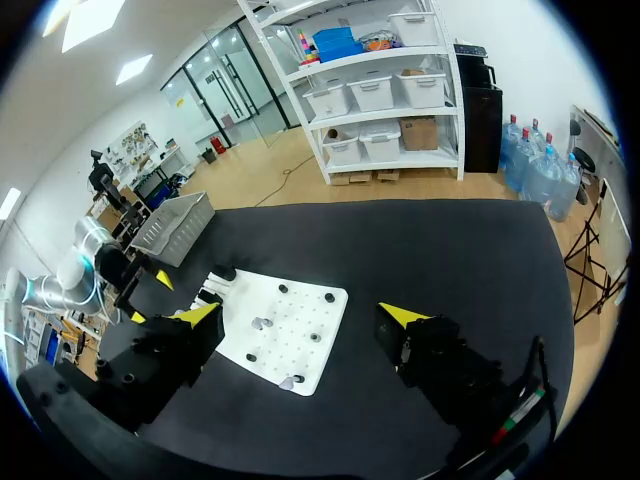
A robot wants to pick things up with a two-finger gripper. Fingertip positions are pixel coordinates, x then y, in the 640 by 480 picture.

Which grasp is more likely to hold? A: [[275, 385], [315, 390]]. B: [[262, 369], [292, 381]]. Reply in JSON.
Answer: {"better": "A", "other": "finger_hits_object"}

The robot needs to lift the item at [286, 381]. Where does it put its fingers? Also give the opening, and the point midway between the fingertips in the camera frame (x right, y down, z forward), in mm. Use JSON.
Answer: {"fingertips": [[280, 376], [312, 391]], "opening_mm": 49, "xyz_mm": [-14, 190, 216]}

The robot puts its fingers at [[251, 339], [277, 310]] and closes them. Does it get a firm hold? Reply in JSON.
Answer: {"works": true}

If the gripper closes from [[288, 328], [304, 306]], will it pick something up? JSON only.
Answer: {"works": false, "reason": "misses"}

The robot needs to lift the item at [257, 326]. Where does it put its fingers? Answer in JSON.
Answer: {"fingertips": [[251, 337], [279, 314]]}

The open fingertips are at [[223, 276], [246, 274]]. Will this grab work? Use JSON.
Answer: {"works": false, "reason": "finger_hits_object"}

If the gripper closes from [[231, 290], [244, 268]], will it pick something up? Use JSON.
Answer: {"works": false, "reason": "slips"}

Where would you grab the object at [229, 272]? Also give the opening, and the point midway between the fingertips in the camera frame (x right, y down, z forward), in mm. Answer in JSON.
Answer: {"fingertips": [[217, 286], [231, 262]], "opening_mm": 60, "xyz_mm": [-165, 83, 397]}

